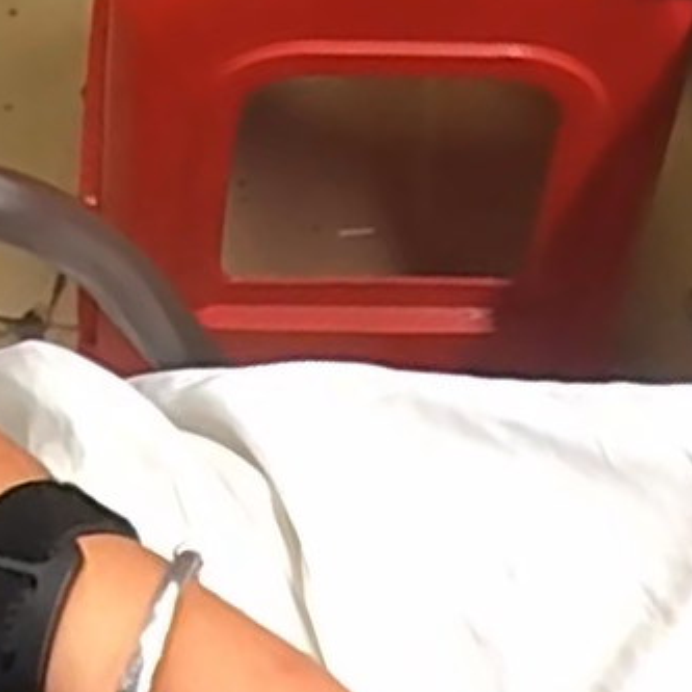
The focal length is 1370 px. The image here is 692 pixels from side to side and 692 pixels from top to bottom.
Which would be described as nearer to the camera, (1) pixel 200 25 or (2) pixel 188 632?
(2) pixel 188 632

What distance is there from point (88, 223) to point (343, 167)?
673mm

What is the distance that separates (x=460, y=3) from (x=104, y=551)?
1.408ft

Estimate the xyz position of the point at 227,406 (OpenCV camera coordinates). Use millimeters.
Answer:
(-39, 19, 454)

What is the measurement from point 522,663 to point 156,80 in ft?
1.365

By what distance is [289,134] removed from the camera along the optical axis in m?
1.101

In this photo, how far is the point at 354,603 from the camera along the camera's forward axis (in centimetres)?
38.4

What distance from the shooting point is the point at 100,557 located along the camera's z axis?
0.299m

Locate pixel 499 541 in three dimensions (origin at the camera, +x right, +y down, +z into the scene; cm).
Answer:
(4.2, 5.3, 39.0)

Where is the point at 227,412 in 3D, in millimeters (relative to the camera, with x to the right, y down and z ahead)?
(-39, 21, 451)

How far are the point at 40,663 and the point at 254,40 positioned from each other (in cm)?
44.7

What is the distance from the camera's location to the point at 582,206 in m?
0.826

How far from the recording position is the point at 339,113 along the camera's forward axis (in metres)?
1.093

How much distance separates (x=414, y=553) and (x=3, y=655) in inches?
5.42

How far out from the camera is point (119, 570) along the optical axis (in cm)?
29.9

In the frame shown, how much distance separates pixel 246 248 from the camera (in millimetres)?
1130

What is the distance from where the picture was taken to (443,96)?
1.085 m

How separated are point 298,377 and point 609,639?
13.7 cm

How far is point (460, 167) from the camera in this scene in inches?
43.45

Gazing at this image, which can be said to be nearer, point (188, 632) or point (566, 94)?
point (188, 632)

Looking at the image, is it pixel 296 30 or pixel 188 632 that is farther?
pixel 296 30
